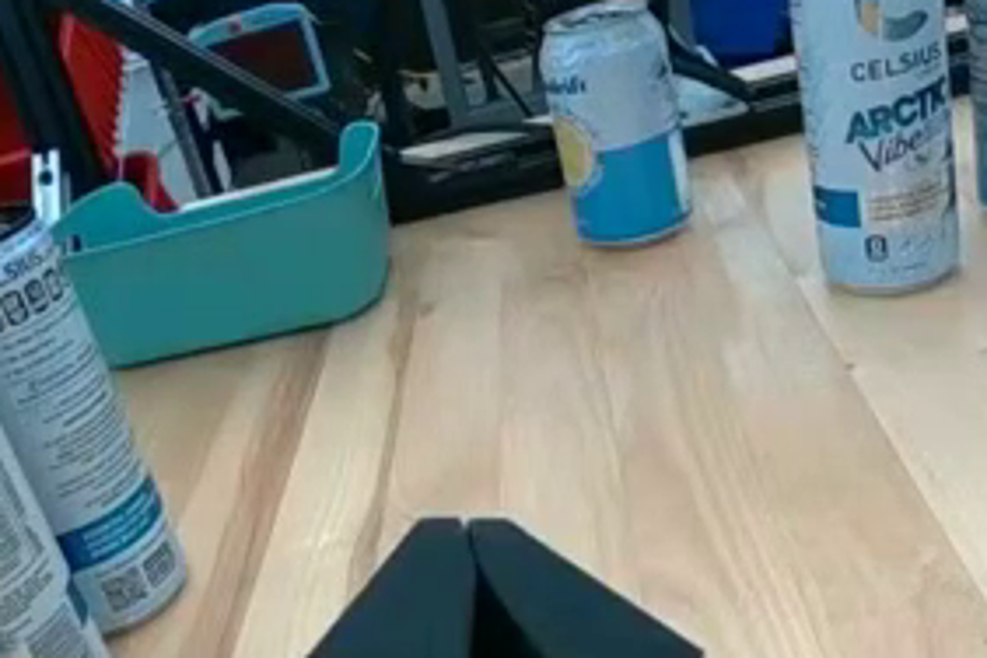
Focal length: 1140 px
- Estimate the lemon can at pixel (607,57)'s real width, not how big it looks in the image. Give it in mm.
- 64 mm.
- Give the 3D distance separating the lemon can at pixel (607,57) and the blue tray at pixel (250,267). Give it in mm.
- 220 mm.
- Along its longest axis, how long is the lemon can at pixel (607,57), in mm?
- 127 mm.
- How much distance separates the camera from the blue tray at pixel (250,267), in mm?
- 632 mm.
